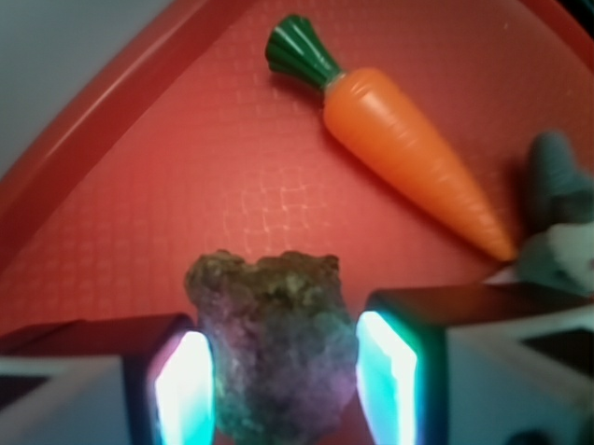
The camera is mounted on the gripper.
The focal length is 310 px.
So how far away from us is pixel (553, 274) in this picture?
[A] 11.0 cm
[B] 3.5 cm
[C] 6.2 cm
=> A
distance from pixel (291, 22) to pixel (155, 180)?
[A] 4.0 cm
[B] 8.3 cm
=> B
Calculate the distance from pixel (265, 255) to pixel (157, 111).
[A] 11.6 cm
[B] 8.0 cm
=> B
